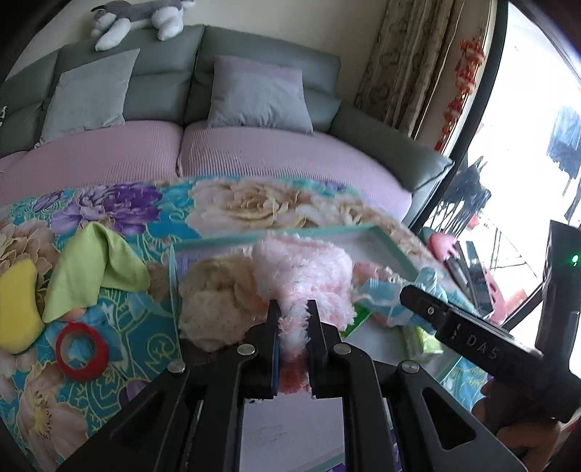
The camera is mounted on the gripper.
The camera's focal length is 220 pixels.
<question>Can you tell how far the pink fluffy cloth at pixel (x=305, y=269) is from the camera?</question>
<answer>It's 5.1 in away.</answer>
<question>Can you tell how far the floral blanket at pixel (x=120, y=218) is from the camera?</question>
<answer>It's 9.5 in away.</answer>
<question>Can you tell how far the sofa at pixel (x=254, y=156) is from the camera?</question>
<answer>It's 20.0 in away.</answer>
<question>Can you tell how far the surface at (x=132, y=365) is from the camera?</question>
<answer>It's 5.3 in away.</answer>
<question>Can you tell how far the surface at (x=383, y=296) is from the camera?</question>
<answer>It's 7.4 in away.</answer>
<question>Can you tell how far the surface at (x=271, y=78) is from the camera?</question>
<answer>It's 26.7 in away.</answer>
